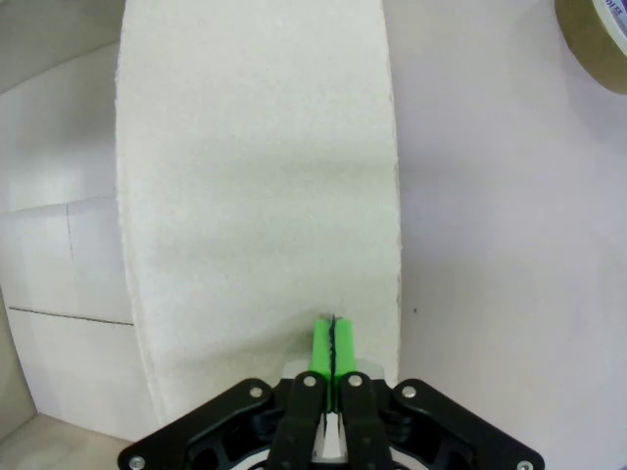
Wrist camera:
Q1. Who's farther from the camera here, the point at (293, 90) or the point at (408, 43)?
A1. the point at (408, 43)

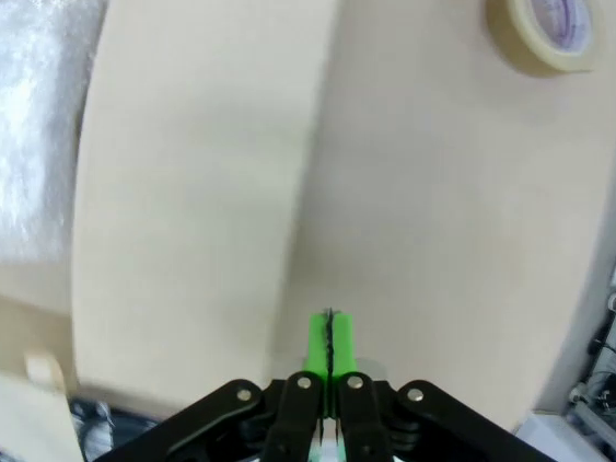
Q2. Who's farther from the camera here, the point at (164, 254) or the point at (537, 430)?
A2. the point at (537, 430)

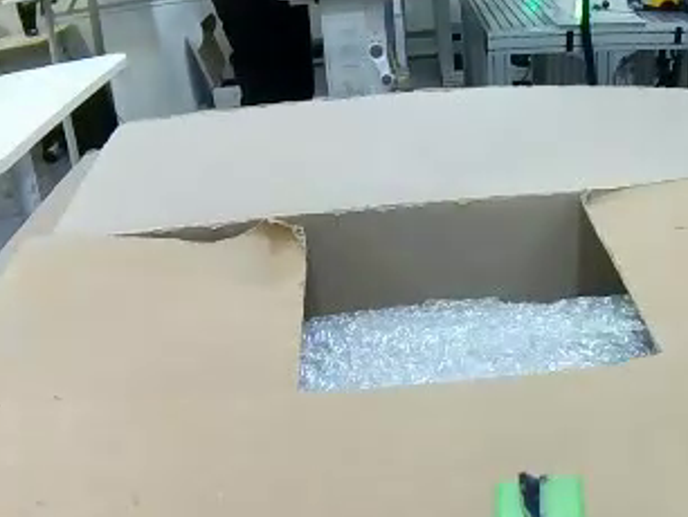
Q3. Who's farther from the camera here, the point at (524, 284) or the point at (39, 156)?
A3. the point at (39, 156)

